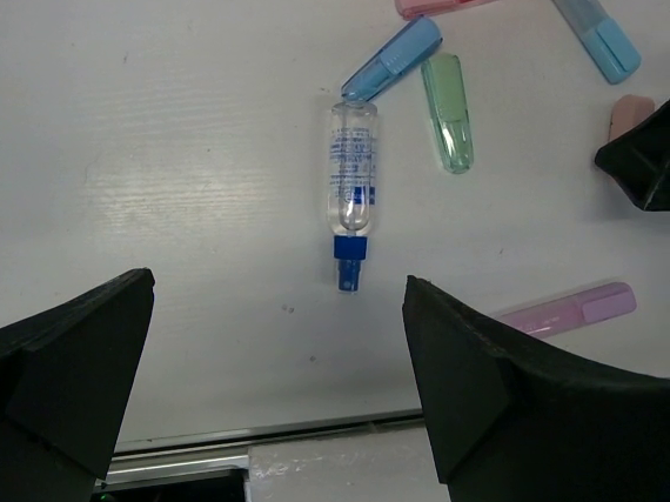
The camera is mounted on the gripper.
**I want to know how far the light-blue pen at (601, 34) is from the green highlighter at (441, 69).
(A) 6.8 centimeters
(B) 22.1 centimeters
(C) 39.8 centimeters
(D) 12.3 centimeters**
(D)

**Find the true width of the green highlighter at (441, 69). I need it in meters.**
0.025 meters

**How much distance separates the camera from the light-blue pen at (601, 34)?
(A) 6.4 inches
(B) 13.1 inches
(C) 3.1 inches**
(B)

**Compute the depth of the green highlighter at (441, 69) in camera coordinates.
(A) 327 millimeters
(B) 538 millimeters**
(A)

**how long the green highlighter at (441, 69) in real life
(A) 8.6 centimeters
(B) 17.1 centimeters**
(A)

